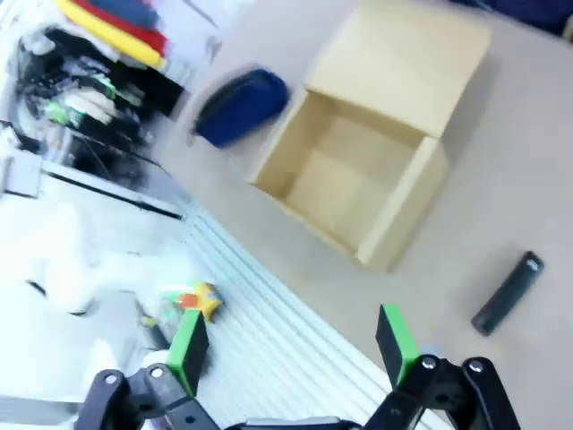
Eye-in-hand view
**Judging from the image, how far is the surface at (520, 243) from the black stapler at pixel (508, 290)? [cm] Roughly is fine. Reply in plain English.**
About 8 cm, straight-line.

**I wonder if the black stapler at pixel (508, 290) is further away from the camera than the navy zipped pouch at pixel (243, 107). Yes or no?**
No.

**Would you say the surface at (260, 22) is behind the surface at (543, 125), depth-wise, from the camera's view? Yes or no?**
Yes.

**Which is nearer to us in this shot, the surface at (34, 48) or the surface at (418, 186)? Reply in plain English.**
The closer one is the surface at (418, 186).

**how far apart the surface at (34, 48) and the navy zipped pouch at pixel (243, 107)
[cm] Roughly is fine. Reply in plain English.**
About 151 cm.

